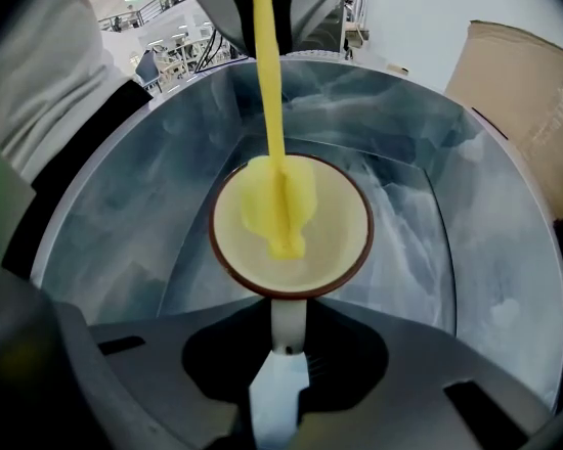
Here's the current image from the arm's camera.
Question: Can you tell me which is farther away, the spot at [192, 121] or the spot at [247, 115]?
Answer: The spot at [247, 115].

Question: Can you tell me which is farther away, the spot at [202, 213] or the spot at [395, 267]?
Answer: The spot at [202, 213].

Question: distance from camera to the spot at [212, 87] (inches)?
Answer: 5.5 inches.

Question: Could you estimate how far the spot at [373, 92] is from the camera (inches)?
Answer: 5.7 inches.

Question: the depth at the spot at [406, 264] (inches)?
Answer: 5.7 inches.

